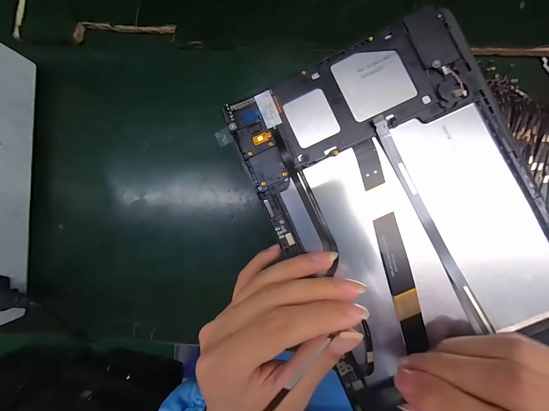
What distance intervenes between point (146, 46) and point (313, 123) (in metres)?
0.363

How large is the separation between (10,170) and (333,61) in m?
0.346

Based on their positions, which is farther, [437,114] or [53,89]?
[53,89]

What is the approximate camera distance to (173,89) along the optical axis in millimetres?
407

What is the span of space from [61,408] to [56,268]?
21.7 centimetres

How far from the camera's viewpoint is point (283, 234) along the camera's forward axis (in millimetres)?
149

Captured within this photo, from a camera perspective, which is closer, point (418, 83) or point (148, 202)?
point (418, 83)

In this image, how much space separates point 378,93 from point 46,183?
376mm

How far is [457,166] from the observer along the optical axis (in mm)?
161

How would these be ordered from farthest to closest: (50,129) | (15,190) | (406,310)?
(50,129)
(15,190)
(406,310)

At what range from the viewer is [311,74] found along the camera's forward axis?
0.152 m

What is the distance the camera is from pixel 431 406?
9.8 cm

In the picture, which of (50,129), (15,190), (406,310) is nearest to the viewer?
(406,310)

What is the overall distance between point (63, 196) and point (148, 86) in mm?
208

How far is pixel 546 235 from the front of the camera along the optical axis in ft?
0.456

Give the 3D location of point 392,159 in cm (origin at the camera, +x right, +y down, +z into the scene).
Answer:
(7.2, -2.9, 14.6)

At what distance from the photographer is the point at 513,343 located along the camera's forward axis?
102 millimetres

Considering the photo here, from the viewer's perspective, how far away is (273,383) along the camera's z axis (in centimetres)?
12.5

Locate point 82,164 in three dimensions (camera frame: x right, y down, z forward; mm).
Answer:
(-262, -56, 324)

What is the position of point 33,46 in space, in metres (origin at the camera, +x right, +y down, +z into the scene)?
(-0.283, -0.188, 0.279)

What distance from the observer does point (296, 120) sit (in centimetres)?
15.3

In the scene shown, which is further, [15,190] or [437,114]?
[15,190]

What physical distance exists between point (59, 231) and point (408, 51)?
1.308 feet
